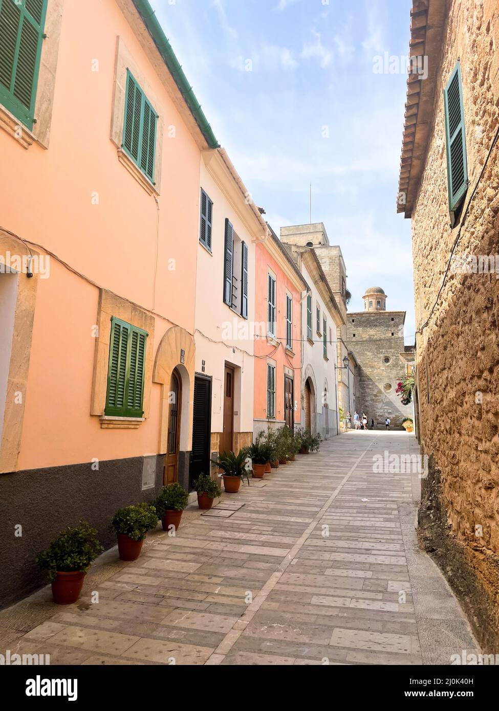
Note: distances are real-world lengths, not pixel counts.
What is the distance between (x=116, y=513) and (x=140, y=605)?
1296 millimetres

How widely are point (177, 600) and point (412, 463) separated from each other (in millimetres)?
9813

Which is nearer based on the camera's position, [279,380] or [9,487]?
[9,487]

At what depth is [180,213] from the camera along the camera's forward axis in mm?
7879

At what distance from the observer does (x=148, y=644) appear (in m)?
3.37

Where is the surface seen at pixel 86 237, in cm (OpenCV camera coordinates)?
(-176, -128, 514)

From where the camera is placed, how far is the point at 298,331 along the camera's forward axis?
57.9ft

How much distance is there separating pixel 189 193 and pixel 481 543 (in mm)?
6911

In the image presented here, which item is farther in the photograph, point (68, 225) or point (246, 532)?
point (246, 532)

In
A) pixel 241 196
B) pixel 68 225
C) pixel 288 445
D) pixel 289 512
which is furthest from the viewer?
pixel 288 445

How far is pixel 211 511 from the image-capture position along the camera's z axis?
7465 mm

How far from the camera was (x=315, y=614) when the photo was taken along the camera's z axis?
12.8 ft

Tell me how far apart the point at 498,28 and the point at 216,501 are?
7.17 metres

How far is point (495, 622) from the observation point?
3061 mm

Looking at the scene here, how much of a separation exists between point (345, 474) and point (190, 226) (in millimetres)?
6527

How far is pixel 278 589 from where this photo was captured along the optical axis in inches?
177

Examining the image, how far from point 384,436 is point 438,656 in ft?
72.4

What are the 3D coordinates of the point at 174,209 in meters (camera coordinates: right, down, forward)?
(-1.20, -2.34, 7.60)

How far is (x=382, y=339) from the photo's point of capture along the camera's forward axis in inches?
1766

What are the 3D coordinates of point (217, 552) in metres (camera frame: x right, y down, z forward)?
(-0.37, 2.31, 5.55)

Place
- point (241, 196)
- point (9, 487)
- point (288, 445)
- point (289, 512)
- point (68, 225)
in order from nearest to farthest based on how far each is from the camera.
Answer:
point (9, 487), point (68, 225), point (289, 512), point (241, 196), point (288, 445)

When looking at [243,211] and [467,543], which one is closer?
[467,543]

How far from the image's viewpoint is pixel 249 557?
17.7 feet
